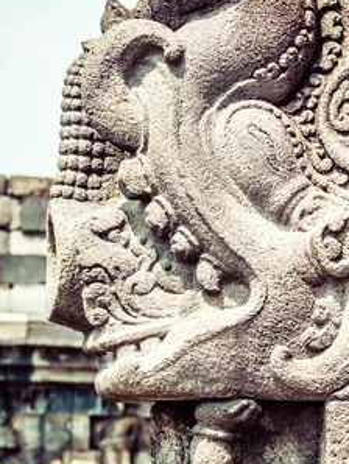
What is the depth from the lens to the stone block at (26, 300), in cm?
1305.5
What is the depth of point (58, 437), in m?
12.50
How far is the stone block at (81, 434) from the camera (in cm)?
1248.4
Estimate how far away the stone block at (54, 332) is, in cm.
1242.6
